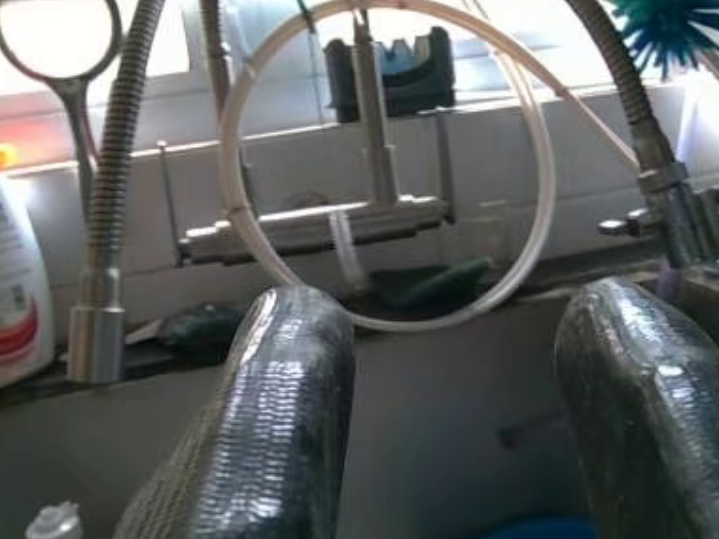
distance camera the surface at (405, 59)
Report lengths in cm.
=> 55.5 centimetres
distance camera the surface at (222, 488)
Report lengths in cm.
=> 6.1 centimetres
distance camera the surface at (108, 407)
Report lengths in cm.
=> 49.0 centimetres
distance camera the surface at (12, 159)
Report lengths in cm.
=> 55.6 centimetres
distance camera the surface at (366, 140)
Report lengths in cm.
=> 51.0 centimetres
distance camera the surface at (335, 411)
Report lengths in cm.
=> 7.7 centimetres
